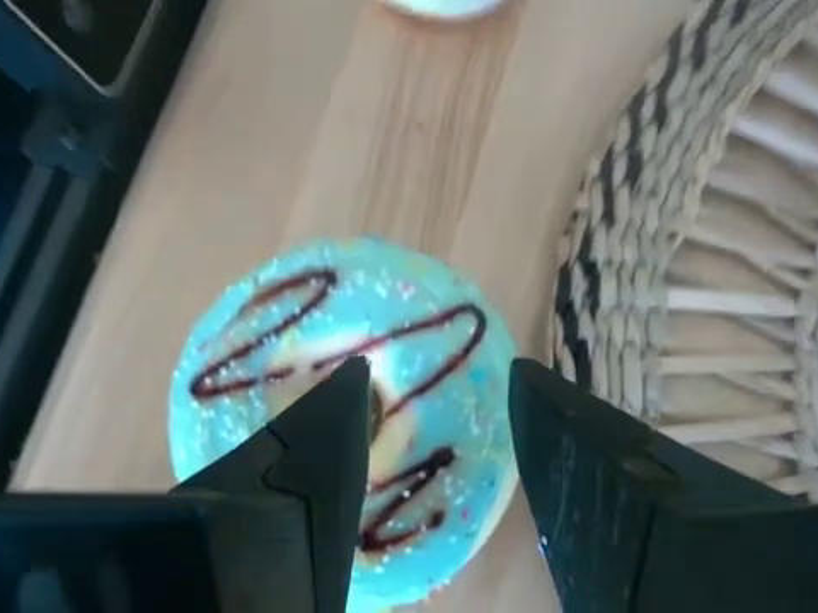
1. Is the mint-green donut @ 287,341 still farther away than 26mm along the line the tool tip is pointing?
no
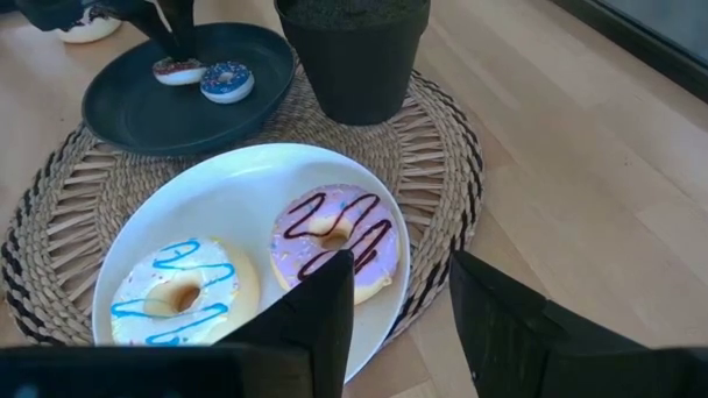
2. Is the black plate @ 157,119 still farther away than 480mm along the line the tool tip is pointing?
no
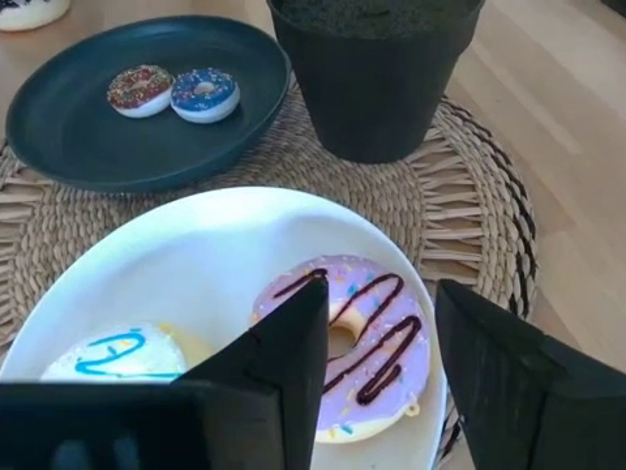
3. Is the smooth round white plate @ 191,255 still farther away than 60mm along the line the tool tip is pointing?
yes
